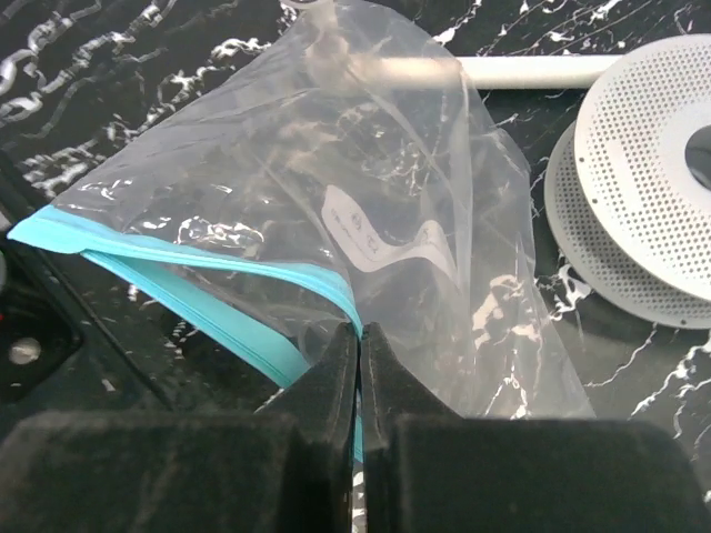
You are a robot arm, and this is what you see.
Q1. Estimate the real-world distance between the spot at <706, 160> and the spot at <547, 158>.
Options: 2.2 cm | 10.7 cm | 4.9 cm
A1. 10.7 cm

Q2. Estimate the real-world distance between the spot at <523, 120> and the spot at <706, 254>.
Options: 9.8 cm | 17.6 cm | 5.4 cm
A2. 17.6 cm

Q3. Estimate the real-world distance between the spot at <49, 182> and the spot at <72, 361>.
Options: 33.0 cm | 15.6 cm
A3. 15.6 cm

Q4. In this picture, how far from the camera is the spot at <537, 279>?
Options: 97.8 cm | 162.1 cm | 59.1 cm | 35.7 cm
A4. 35.7 cm

